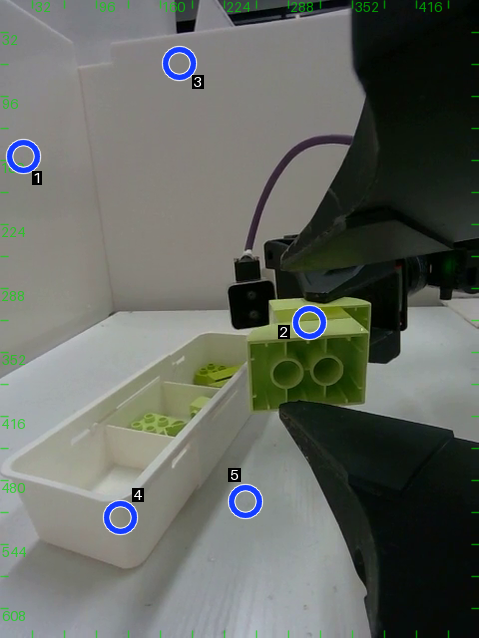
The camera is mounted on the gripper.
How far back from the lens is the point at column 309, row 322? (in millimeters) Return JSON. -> {"answer_mm": 167}
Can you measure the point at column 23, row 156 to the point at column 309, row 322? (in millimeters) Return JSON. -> {"answer_mm": 650}
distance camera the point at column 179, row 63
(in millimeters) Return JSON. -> {"answer_mm": 748}
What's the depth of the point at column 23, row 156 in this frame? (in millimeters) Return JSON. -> {"answer_mm": 622}
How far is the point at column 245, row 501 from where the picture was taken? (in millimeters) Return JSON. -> {"answer_mm": 282}
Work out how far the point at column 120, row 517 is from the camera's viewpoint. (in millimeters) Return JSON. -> {"answer_mm": 208}
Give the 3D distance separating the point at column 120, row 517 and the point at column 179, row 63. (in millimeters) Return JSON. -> {"answer_mm": 809}
